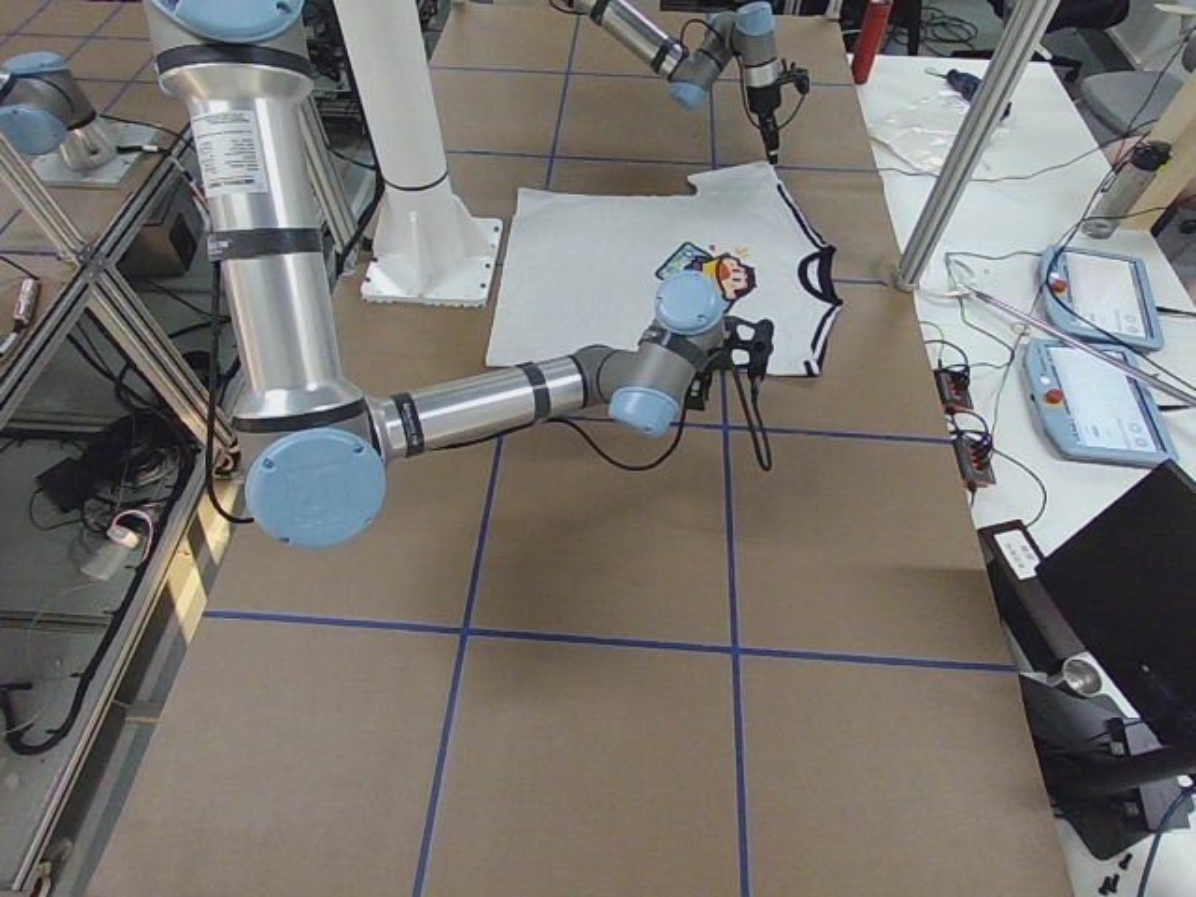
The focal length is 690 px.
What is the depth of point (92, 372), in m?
2.211
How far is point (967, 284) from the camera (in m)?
1.583
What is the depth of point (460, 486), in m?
1.163
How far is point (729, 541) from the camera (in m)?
1.108
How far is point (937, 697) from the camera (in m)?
0.968
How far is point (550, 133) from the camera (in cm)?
177.1
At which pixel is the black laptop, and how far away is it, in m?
(1101, 626), 0.933 m
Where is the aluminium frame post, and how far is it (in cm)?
(974, 139), 115.8 cm
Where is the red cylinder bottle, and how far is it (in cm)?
(873, 30), 199.8 cm
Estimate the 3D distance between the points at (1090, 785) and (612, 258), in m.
1.206
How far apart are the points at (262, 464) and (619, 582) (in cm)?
60.6
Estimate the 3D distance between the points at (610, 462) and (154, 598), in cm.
140.7
